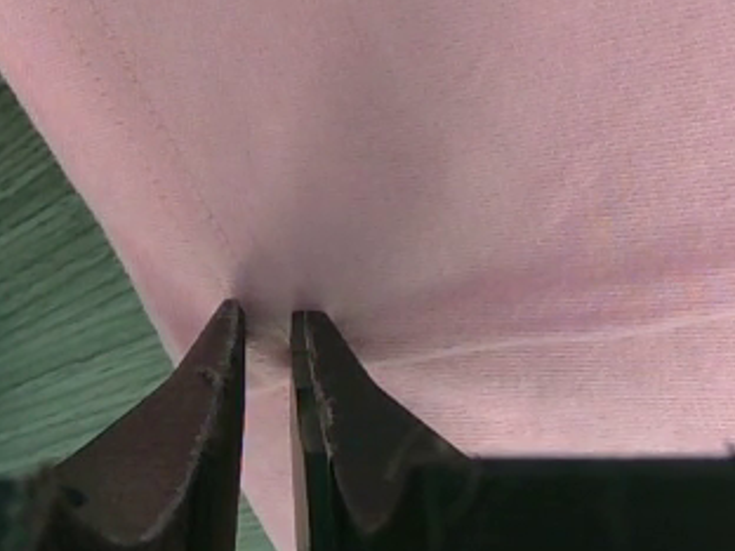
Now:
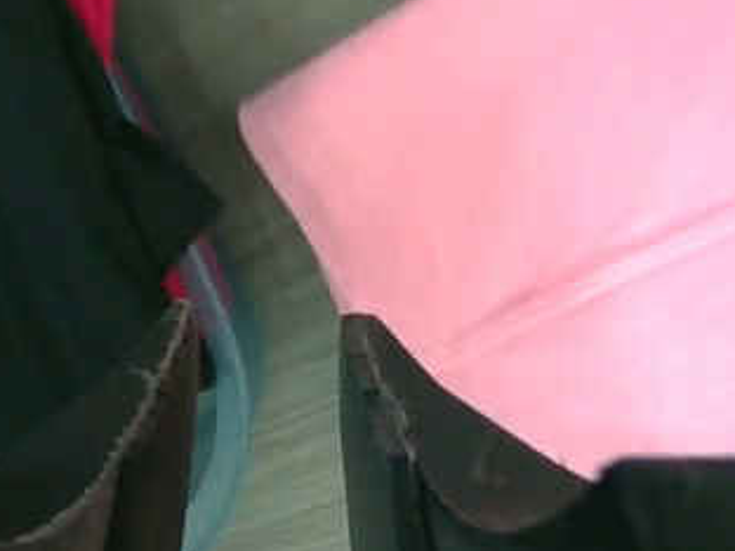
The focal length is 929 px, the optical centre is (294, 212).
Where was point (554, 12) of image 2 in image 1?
out of view
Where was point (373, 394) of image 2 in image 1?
on the gripper
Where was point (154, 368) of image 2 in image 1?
on the gripper
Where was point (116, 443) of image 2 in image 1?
on the gripper
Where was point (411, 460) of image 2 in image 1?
on the gripper
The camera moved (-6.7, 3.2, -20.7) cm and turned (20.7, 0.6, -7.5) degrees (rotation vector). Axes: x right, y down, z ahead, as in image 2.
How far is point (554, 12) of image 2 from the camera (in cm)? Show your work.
In image 1: out of view, so can't triangulate
Depth ≈ 31.9 cm
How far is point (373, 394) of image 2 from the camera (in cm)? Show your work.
In image 1: it moves with the camera, so can't triangulate
Depth ≈ 10.5 cm
